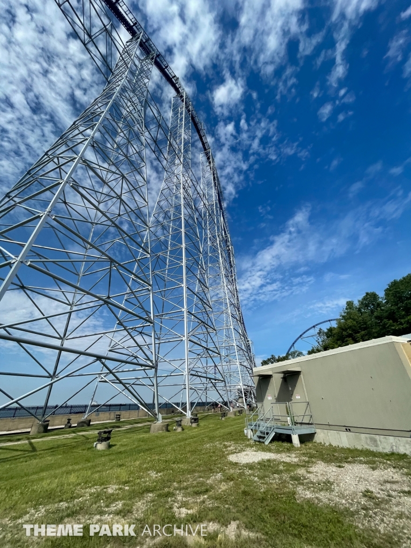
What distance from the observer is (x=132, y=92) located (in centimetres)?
1420

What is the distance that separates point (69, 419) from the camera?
1416 centimetres

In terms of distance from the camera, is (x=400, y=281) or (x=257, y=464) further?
(x=400, y=281)

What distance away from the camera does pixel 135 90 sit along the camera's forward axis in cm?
1491

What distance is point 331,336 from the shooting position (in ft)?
125

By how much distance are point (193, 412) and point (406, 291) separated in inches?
1086

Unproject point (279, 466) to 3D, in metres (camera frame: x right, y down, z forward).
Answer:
(1.82, 4.77, 5.98)

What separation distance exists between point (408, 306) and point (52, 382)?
111 ft

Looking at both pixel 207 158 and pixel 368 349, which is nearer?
pixel 368 349

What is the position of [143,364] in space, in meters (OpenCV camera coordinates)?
(-2.72, 3.99, 10.62)

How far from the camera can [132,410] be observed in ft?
67.8

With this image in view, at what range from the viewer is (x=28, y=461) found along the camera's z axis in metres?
6.83

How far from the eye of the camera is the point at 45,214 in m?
6.65

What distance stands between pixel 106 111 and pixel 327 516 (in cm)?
1382

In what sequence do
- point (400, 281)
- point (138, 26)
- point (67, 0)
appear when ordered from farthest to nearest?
point (400, 281)
point (138, 26)
point (67, 0)

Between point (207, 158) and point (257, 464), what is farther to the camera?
point (207, 158)

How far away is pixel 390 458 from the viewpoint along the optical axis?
21.3ft

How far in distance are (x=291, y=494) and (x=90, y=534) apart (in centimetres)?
328

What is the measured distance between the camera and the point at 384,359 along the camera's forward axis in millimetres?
7688

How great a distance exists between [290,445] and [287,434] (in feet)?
4.32

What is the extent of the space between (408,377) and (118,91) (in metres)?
16.3

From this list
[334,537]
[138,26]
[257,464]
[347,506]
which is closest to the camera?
[334,537]

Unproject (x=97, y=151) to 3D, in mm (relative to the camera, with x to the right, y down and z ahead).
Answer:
(-4951, -5614, 11086)
